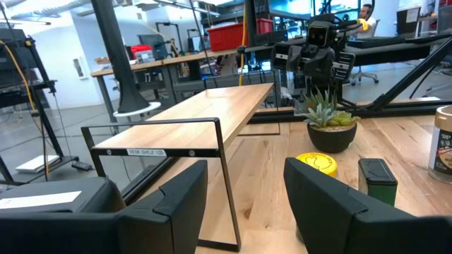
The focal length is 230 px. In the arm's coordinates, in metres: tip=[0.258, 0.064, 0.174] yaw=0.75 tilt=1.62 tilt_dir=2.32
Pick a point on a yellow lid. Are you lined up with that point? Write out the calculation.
Yellow lid: pixel (319, 161)
Spot straight below the gripper: below the image
Error right in the image ≈ 0.083 m
Error up in the image ≈ 0.143 m
Image right, in the arm's axes = (cos(yaw), sin(yaw)) = (cos(0.75), sin(0.75)) = (0.732, 0.682)
Image up, in the arm's axes = (-sin(yaw), cos(yaw)) = (-0.682, 0.732)
Move = error right * image right + error up * image up = 0.083 * (0.732, 0.682) + 0.143 * (-0.682, 0.732) = (-0.037, 0.161) m
Goal = tip + move = (0.258, 0.064) + (-0.037, 0.161) = (0.221, 0.225) m
Distance to move = sqrt((-0.037)^2 + 0.161^2) = 0.165 m
Lined up (within 0.02 m)? 0.165 >= 0.02, so no
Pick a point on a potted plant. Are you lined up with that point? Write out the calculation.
Potted plant: pixel (332, 123)
Spot straight below the gripper: below the image
Error right in the image ≈ 0.189 m
Error up in the image ≈ 0.361 m
Image right, in the arm's axes = (cos(yaw), sin(yaw)) = (cos(0.75), sin(0.75)) = (0.732, 0.682)
Image up, in the arm's axes = (-sin(yaw), cos(yaw)) = (-0.682, 0.732)
Move = error right * image right + error up * image up = 0.189 * (0.732, 0.682) + 0.361 * (-0.682, 0.732) = (-0.108, 0.393) m
Goal = tip + move = (0.258, 0.064) + (-0.108, 0.393) = (0.150, 0.457) m
Distance to move = sqrt((-0.108)^2 + 0.393^2) = 0.408 m
Lined up (within 0.02 m)? 0.408 >= 0.02, so no
